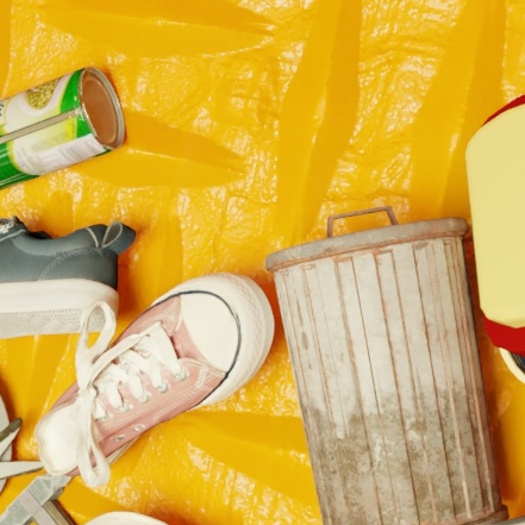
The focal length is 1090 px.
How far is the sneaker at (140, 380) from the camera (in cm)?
78.5
